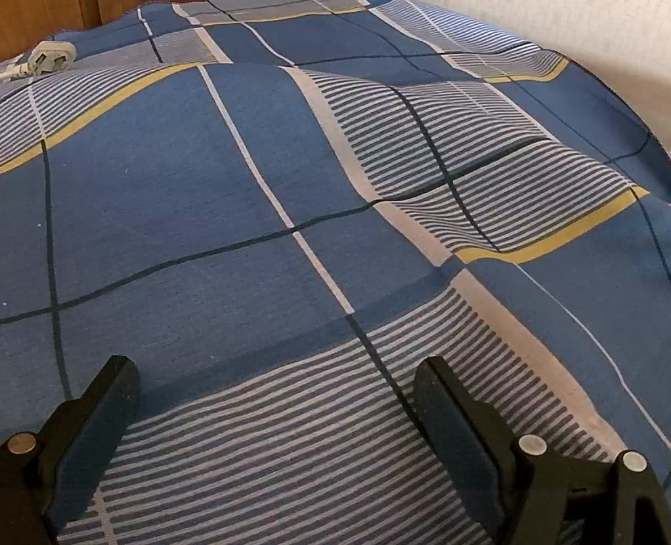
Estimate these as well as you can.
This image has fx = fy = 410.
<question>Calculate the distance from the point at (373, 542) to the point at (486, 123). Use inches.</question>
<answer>Somewhere around 6.8 inches.</answer>
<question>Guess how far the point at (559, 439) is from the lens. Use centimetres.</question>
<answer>9.0 centimetres, roughly.</answer>
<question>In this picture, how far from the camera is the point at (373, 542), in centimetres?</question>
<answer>About 8.9 centimetres from the camera.</answer>
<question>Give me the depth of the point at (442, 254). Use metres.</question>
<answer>0.145 metres.</answer>
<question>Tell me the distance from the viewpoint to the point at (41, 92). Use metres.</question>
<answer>The point at (41, 92) sits about 0.165 metres away.</answer>
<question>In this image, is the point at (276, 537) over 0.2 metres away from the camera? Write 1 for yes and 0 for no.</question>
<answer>0</answer>
